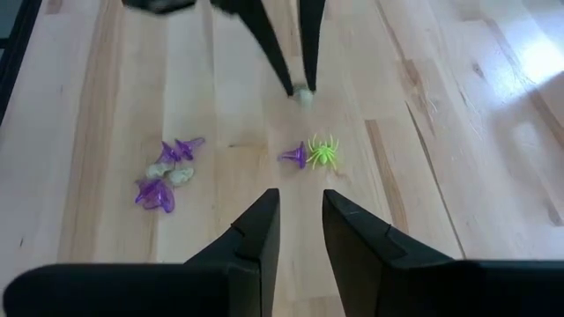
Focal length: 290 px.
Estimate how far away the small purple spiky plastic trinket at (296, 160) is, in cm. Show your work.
Real size ≈ 1.8 cm
Edges: (290, 150), (301, 168)
Size in the image = √((301 − 290)² + (168 − 150)²) = 21 px
Distance from the camera = focal length × real size / size in the image = 290 × 1.8 / 21 = 24.9 cm
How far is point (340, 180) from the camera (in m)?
0.230
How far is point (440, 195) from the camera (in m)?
0.226
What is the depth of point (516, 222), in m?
0.217
